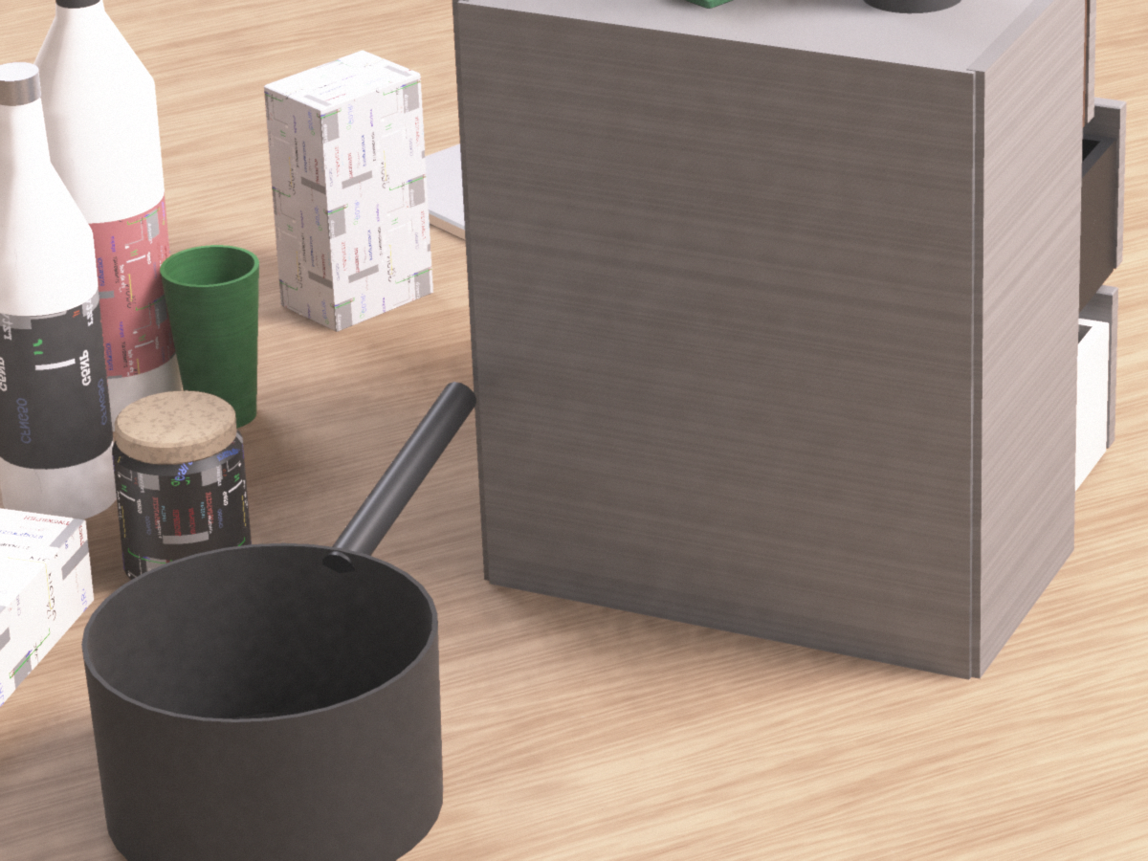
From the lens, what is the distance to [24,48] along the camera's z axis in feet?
11.176

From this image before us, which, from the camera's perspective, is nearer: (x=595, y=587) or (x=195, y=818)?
(x=195, y=818)

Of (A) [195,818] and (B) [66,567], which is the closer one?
(A) [195,818]

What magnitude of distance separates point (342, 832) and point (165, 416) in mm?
395

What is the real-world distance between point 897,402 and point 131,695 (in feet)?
1.561

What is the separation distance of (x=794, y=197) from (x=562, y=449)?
0.811 feet

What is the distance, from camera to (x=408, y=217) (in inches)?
114.57

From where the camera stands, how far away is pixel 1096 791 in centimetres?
232.6

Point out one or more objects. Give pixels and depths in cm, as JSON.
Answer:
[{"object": "jar", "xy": [178, 479], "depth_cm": 252.5}, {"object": "pot", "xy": [273, 664], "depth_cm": 241.7}]

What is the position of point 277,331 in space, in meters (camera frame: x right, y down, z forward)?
(-0.210, -0.070, 2.904)

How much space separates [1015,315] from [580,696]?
0.344 metres

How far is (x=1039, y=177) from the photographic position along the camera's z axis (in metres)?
2.385

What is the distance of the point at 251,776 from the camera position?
7.300 feet

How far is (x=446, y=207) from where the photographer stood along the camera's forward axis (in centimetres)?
305.6

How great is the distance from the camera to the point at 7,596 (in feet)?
8.063

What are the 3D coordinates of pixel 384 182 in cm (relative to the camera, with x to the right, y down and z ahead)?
(-13.4, -17.5, 288.3)

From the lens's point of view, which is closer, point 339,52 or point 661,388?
point 661,388

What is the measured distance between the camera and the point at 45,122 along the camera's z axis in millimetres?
2679
